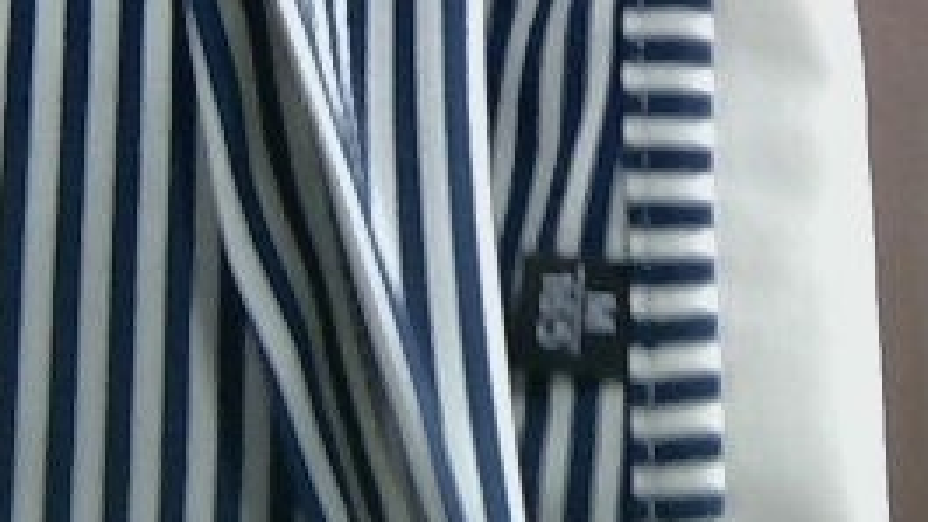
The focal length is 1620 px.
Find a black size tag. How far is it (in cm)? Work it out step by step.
Position in the image: (569, 303)
Endpoints: (570, 257), (570, 373)
Apparent size = 373 - 257 = 116 px
Real size ≈ 1.4 cm
Depth = focal length * real size / apparent size = 1620 * 1.4 / 116 = 19.6 cm
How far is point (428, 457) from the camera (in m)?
0.18
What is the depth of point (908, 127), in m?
0.21
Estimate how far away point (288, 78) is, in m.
0.19
